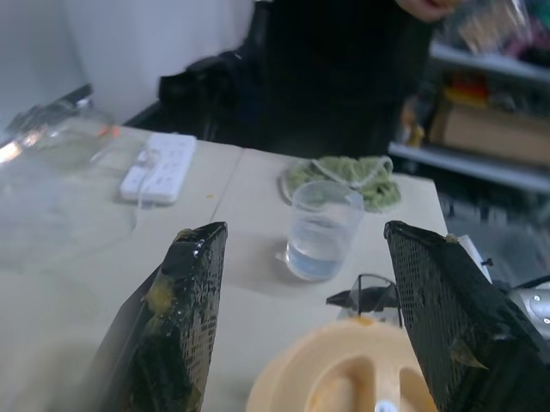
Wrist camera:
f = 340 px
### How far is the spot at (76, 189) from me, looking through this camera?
21.5 in.

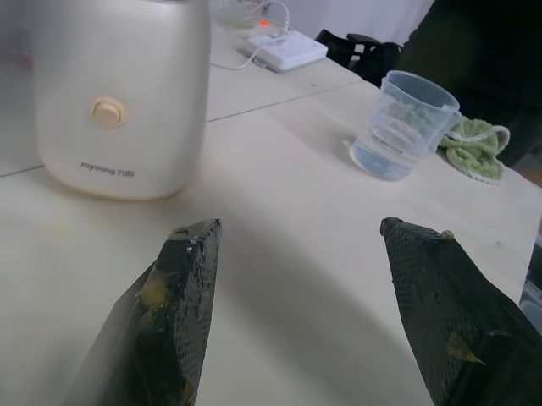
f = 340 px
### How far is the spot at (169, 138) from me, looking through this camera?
10.0 in.

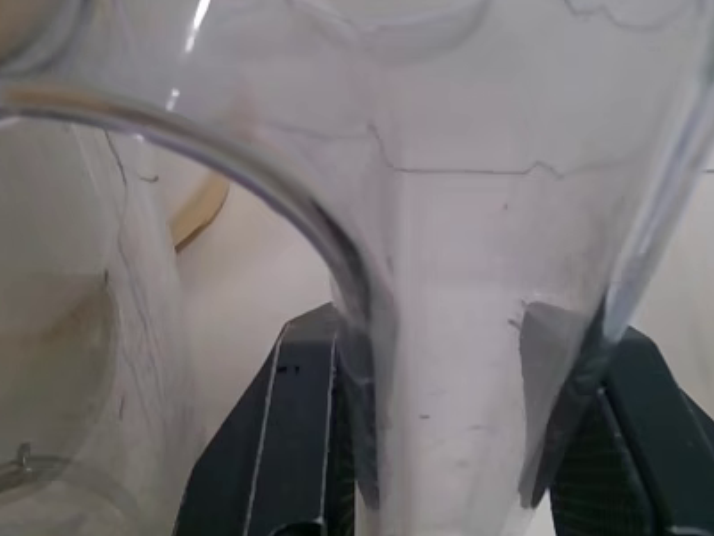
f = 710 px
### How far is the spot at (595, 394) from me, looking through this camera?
2.8 in.

